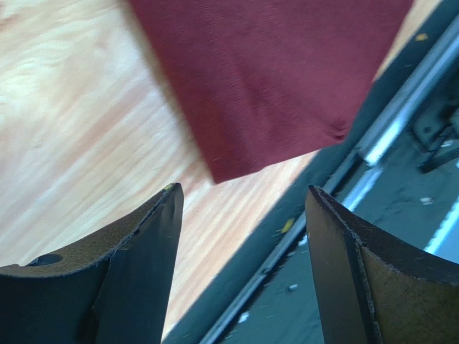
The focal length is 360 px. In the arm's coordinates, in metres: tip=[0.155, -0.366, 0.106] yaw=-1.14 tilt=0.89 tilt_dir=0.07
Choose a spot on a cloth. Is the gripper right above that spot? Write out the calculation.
Cloth: pixel (271, 21)
Spot straight below the gripper: (186, 168)
Offset right in the picture ≈ 0.059 m
Offset up in the picture ≈ 0.102 m
Picture right, in the arm's axes = (cos(yaw), sin(yaw)) = (cos(-1.14), sin(-1.14)) = (0.418, -0.909)
Picture up, in the arm's axes = (-sin(yaw), cos(yaw)) = (0.909, 0.418)
Move = offset right * picture right + offset up * picture up = 0.059 * (0.418, -0.909) + 0.102 * (0.909, 0.418) = (0.117, -0.011) m
New position = tip + move = (0.155, -0.366) + (0.117, -0.011) = (0.272, -0.377) m
Length of the move = sqrt(0.117^2 + (-0.011)^2) = 0.118 m
Lined up (within 0.02 m)? 0.118 >= 0.02, so no
